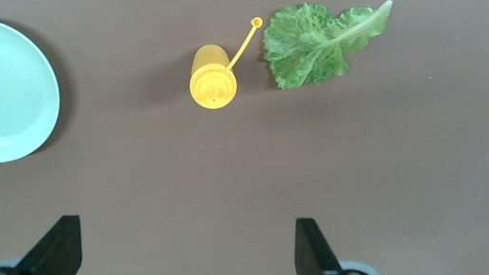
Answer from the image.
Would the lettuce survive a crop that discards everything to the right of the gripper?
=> no
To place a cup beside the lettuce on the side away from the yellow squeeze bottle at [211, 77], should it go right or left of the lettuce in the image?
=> right
